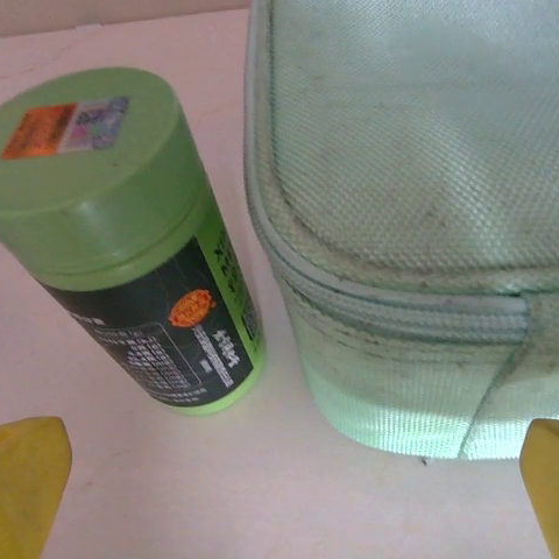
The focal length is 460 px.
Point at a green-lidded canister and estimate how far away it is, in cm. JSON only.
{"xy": [128, 245], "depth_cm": 9.5}
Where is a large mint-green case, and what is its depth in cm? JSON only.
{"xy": [466, 210], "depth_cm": 8.9}
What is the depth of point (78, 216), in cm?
8.6
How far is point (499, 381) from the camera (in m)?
0.10
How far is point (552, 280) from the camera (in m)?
0.08
